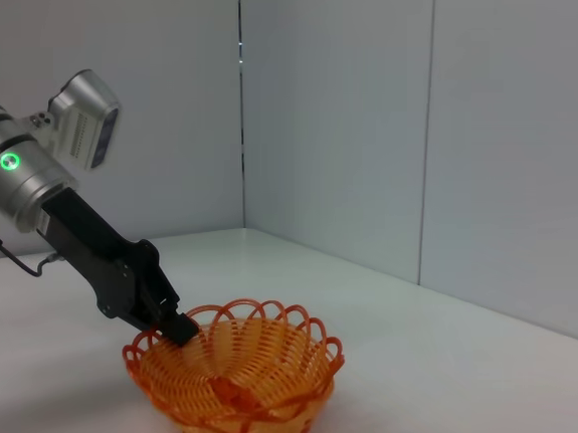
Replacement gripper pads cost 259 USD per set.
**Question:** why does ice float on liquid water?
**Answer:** Ice is less dense than liquid water because its molecules spread out into an open crystal structure when it freezes.

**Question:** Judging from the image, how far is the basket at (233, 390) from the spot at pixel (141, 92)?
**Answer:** 24.8 inches

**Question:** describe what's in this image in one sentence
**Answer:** A robot arm with a black gripper reaches to the rim of an orange woven basket on a white surface, with plain pale panels behind.

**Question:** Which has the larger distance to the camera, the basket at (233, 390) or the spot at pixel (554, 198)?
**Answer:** the spot at pixel (554, 198)

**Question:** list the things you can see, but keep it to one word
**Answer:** Basket

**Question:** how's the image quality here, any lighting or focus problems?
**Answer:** The lighting is fairly even and the main subject is reasonably clear, though the picture is a bit soft.

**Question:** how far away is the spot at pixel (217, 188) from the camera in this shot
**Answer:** 40.9 inches

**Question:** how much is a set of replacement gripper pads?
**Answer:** 259 USD per set

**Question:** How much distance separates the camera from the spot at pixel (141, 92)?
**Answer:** 37.1 inches

